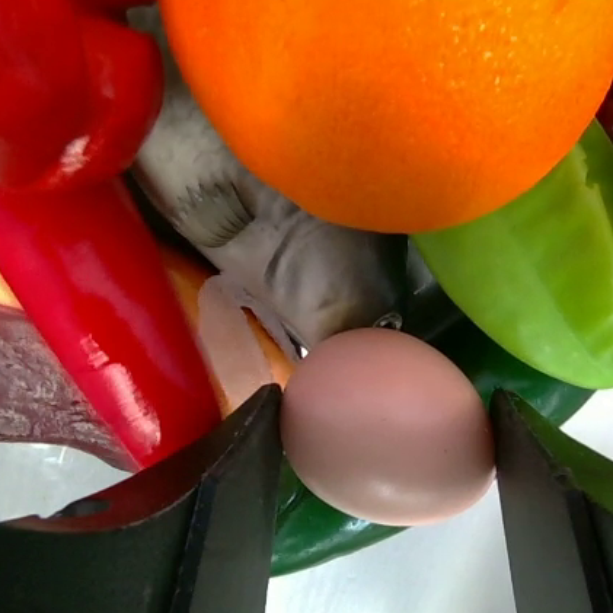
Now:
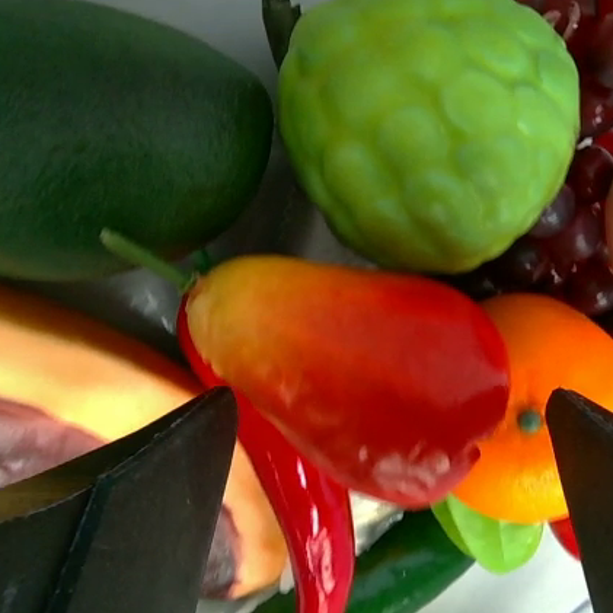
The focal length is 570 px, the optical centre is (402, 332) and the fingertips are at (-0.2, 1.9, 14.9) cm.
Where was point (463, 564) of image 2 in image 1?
[555, 390]
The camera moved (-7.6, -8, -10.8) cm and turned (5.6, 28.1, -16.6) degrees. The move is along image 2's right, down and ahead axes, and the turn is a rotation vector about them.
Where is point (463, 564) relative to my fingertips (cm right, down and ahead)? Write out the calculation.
In image 1: (555, 390)
Lens distortion: small
Corrected for the turn = (555, 390) rotated by (-5.6, -28.1, 16.6) degrees = (241, 448)
Disparity in x = 241 − 463 = -222 px
Pixels from centre = 241 − 402 = -161 px
Depth = (focal length × move right − pixels from centre × move ahead) / disparity = (570 × (-7.6) − (-161) × (-10.8)) / (-222) = (-4332 − 1738.8) / (-222) = -6070.8 / (-222) = 27.3 cm
Right of the camera = (x − centre x) × depth / focal length = (463 − 402) × 27.3 / 570 = 2.9 cm
Down from the camera = (y − centre y) × depth / focal length = (564 − 332) × 27.3 / 570 = 11.1 cm
From the fingertips = (right, down, depth) − fingertips = (2.9, 11.1, 27.3) − (-0.2, 1.9, 14.9) = (3.1, 9.2, 12.4) cm
Between the fingers? no
